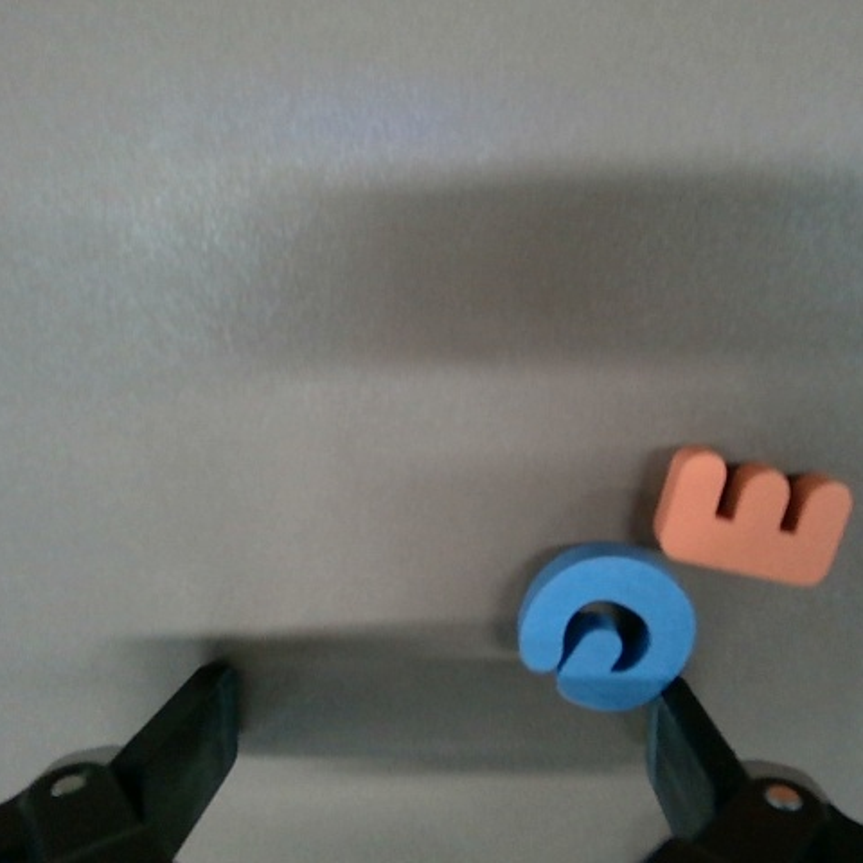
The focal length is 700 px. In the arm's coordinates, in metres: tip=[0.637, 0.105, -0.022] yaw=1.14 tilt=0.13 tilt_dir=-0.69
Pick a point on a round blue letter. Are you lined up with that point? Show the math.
Round blue letter: at (608, 626)
Spot straight below the gripper: (443, 702)
Offset right in the image ≈ 0.035 m
Offset up in the image ≈ 0.030 m
Image right, in the arm's axes = (cos(yaw), sin(yaw)) = (cos(1.14), sin(1.14)) = (0.418, 0.909)
Image up, in the arm's axes = (-sin(yaw), cos(yaw)) = (-0.909, 0.418)
Move = offset right × image right + offset up × image up = 0.035 × (0.418, 0.909) + 0.030 × (-0.909, 0.418) = (-0.013, 0.044) m
Goal = tip + move = (0.637, 0.105) + (-0.013, 0.044) = (0.624, 0.149) m
Length of the move = √((-0.013)² + 0.044²) = 0.046 m
Lined up (within 0.02 m)? 0.046 ≥ 0.02, so no
